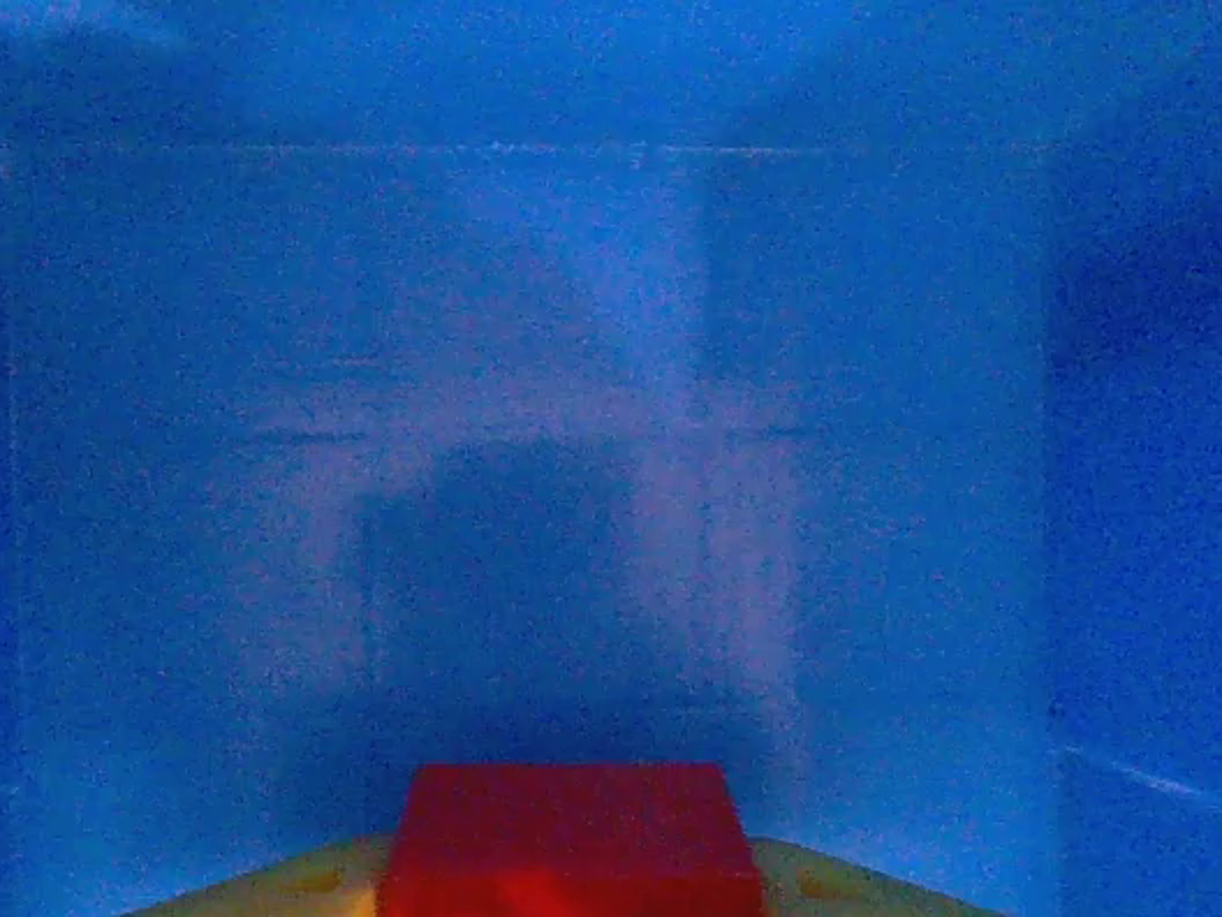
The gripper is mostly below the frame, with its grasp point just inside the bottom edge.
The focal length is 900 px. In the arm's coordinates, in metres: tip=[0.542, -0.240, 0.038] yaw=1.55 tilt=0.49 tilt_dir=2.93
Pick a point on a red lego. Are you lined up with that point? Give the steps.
Red lego: pixel (572, 904)
Where the gripper would land: (567, 885)
Error right in the image ≈ -0.001 m
Error up in the image ≈ 0.005 m, after correcting for the viewing angle (in raw pixels, the point is below the landing spot)
Image right, in the arm's axes = (cos(yaw), sin(yaw)) = (cos(1.55), sin(1.55)) = (0.021, 1.000)
Image up, in the arm's axes = (-sin(yaw), cos(yaw)) = (-1.000, 0.021)
Move = error right * image right + error up * image up = -0.001 * (0.021, 1.000) + 0.005 * (-1.000, 0.021) = (-0.005, -0.001) m
New position = tip + move = (0.542, -0.240) + (-0.005, -0.001) = (0.537, -0.241) m
Distance to move = sqrt((-0.005)^2 + (-0.001)^2) = 0.005 m
Lined up (within 0.02 m)? 0.005 < 0.02, so yes
